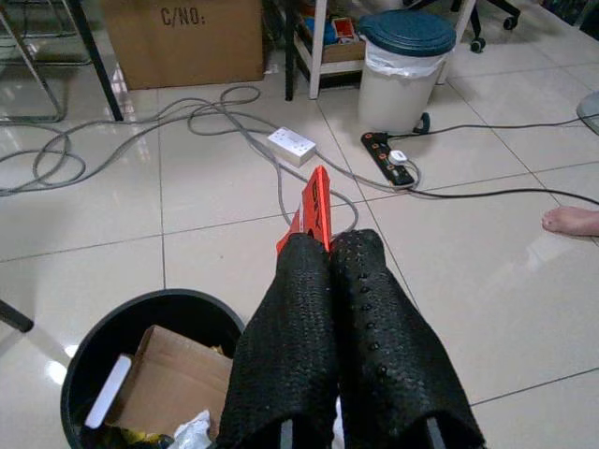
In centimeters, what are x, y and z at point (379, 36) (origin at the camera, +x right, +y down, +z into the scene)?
(21.6, -49.9, 102.2)

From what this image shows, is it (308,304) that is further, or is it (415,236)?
(415,236)

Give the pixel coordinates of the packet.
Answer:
[314, 208]

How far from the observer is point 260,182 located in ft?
3.57

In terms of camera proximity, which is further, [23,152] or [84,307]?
[23,152]

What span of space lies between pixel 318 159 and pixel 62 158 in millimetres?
760

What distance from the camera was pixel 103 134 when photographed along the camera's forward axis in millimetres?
1194

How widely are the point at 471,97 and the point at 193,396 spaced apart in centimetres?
134.3

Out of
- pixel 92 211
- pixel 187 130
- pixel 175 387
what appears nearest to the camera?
pixel 175 387

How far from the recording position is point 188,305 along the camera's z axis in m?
0.60

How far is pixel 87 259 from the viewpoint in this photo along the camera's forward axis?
0.92 meters

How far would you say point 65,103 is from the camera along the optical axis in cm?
128.1

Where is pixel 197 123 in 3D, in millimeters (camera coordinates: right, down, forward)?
(-337, -318, 1246)

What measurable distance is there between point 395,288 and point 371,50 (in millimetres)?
1116

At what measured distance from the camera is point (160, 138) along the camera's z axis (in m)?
1.19

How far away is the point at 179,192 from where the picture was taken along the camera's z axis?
1058 millimetres

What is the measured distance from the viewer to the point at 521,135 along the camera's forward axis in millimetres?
1257

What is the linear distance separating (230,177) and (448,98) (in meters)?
0.86
